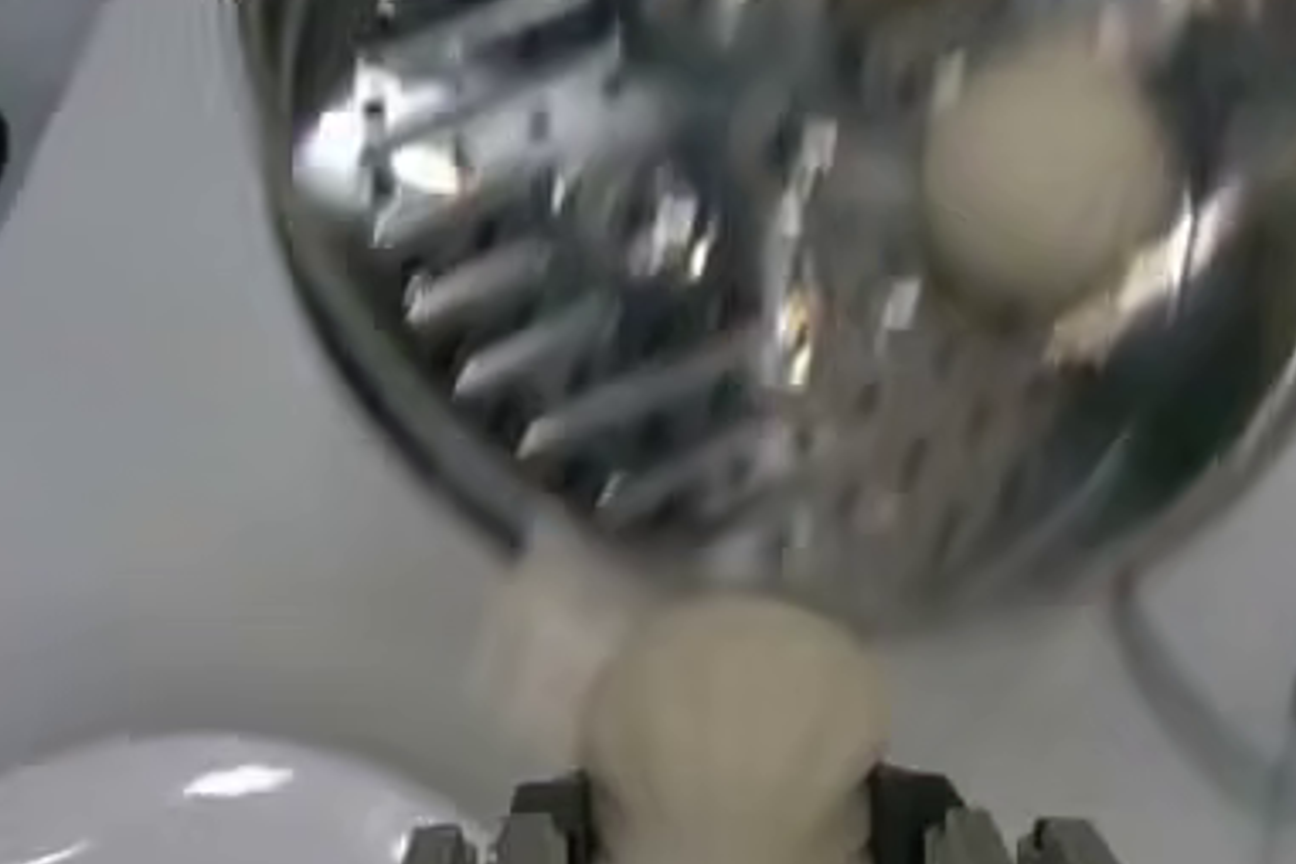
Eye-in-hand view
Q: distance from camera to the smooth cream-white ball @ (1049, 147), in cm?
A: It's roughly 30.0 cm from the lens.
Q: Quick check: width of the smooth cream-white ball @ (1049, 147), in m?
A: The smooth cream-white ball @ (1049, 147): about 0.072 m.
